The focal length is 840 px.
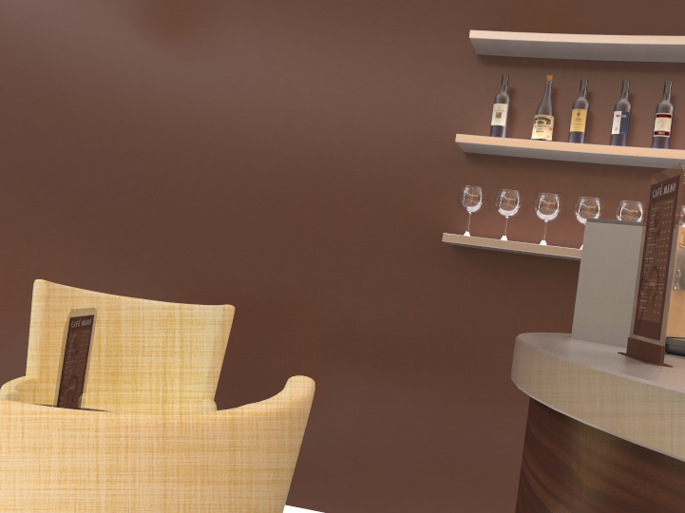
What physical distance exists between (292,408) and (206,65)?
2.99 metres

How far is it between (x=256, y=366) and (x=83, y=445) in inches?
114

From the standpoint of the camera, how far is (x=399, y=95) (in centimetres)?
385

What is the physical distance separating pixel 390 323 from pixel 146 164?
138 cm

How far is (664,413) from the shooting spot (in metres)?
1.26

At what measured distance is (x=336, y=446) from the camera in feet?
12.6

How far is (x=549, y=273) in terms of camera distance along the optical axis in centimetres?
363

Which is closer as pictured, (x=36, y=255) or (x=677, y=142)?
(x=677, y=142)

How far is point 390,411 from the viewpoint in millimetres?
3800

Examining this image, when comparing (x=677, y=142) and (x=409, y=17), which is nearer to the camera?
(x=677, y=142)

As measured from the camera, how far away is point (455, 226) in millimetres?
3767

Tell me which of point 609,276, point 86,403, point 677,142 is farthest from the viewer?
point 677,142

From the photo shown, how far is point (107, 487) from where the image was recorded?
41.8 inches

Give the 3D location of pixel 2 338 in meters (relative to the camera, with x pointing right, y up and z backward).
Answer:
(-1.61, -0.39, -3.97)

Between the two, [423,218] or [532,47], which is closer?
[532,47]

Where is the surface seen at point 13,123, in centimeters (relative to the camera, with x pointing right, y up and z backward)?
(-157, 63, -398)

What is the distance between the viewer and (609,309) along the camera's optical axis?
91.0 inches

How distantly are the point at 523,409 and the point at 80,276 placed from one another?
2.12m

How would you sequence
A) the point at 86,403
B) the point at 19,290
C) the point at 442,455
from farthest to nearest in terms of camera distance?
the point at 19,290
the point at 442,455
the point at 86,403

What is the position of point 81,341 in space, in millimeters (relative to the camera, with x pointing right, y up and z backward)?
(-670, -218, -2158)

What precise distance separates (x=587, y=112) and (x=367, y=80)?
1009 millimetres

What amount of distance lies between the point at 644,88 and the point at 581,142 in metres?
0.37

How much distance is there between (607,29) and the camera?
11.8ft
